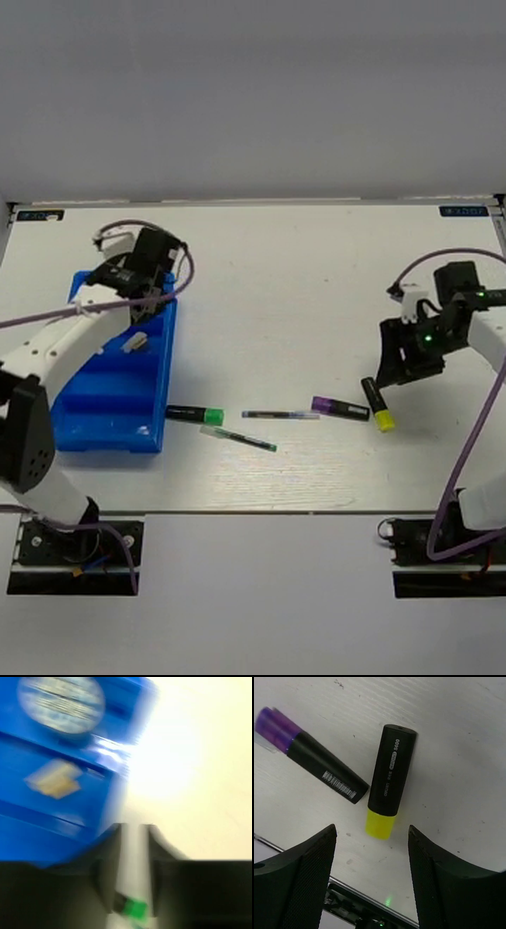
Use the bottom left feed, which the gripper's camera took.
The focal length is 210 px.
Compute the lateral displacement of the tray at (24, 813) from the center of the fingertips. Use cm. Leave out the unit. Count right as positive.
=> -14.7
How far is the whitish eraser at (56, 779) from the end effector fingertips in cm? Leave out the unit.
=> 15.0
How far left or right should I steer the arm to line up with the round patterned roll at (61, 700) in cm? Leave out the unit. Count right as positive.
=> -7.0
